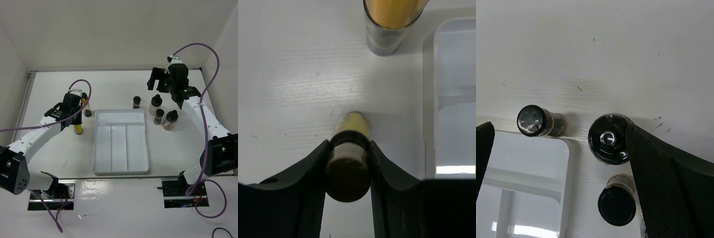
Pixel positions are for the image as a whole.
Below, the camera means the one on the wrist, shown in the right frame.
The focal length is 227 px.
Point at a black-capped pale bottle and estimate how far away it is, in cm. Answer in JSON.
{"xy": [617, 204], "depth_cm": 24.5}
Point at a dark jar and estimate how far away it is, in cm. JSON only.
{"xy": [538, 121], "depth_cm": 28.7}
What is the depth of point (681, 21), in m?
0.36
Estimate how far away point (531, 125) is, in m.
0.29
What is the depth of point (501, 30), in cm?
45.2
